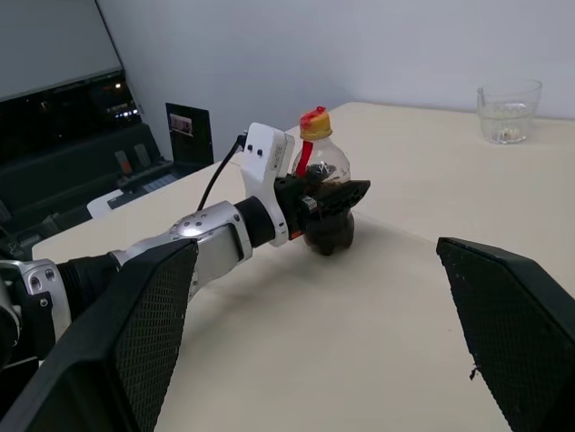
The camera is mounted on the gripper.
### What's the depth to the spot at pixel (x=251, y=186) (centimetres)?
33.9

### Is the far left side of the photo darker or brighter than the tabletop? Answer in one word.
Darker

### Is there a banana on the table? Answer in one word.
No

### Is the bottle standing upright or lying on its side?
Standing upright

